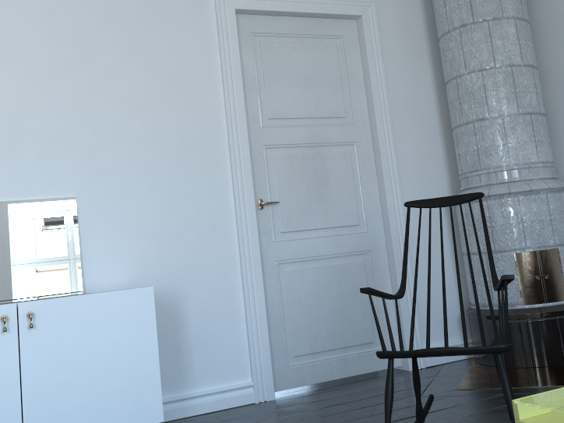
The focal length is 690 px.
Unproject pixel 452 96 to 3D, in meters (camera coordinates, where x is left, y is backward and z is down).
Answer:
(-1.13, -4.48, -0.76)

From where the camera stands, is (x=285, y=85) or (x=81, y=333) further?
(x=285, y=85)

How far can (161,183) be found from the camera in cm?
393

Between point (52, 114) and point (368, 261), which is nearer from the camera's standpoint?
point (52, 114)

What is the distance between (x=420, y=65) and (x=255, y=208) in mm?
1646

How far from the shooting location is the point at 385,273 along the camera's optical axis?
4.53m

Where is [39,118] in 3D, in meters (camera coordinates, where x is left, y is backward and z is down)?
(1.31, -3.69, -0.51)

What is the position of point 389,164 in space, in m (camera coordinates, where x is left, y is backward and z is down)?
(-0.72, -4.54, -0.31)

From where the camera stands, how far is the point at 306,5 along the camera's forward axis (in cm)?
440

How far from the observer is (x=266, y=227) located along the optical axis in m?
4.22

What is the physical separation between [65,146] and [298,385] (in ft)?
6.38

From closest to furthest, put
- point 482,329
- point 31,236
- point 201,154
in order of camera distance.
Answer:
point 482,329, point 31,236, point 201,154

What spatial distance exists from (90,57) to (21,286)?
130cm

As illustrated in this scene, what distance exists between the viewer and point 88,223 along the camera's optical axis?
375 centimetres

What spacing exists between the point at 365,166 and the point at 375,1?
1166mm

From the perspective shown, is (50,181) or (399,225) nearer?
(50,181)

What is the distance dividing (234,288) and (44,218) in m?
1.13

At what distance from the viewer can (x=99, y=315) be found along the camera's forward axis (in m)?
3.18

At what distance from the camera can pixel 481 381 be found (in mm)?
3894

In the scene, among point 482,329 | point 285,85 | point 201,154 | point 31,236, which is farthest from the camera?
point 285,85

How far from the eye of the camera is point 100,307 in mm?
3189

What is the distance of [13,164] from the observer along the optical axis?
3619 millimetres

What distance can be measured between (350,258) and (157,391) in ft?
5.40
